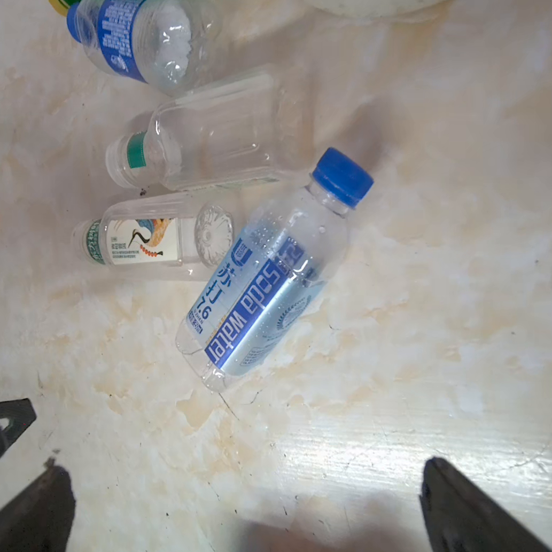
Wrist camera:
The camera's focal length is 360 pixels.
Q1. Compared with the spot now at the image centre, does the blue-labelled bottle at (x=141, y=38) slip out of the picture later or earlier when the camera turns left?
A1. later

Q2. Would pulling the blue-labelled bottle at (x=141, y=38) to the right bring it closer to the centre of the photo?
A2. yes

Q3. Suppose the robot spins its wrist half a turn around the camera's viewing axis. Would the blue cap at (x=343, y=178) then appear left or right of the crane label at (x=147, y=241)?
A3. left

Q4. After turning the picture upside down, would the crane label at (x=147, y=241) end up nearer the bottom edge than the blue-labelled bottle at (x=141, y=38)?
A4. no

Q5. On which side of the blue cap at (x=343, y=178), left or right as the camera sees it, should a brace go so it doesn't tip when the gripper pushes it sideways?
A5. right

